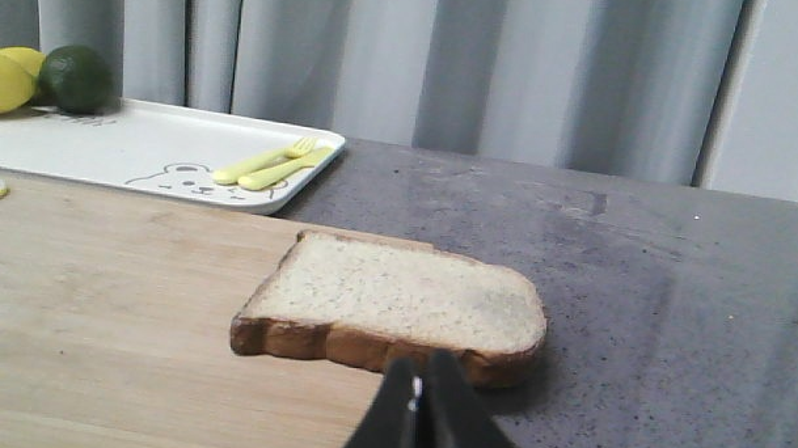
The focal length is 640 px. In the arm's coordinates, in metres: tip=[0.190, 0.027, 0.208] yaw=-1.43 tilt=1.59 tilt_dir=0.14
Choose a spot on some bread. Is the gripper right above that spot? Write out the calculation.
Bread: pixel (357, 301)
Going straight down, the gripper lands: below the picture
Error right in the picture: about -0.027 m
Error up in the picture: about 0.179 m
Picture right, in the arm's axes = (cos(yaw), sin(yaw)) = (cos(-1.43), sin(-1.43)) = (0.140, -0.990)
Picture up, in the arm's axes = (-sin(yaw), cos(yaw)) = (0.990, 0.140)
Move = error right * picture right + error up * picture up = -0.027 * (0.140, -0.990) + 0.179 * (0.990, 0.140) = (0.173, 0.052) m
New position = tip + move = (0.190, 0.027) + (0.173, 0.052) = (0.363, 0.079) m
Distance to move = sqrt(0.173^2 + 0.052^2) = 0.181 m
Lined up (within 0.02 m)? 0.181 >= 0.02, so no
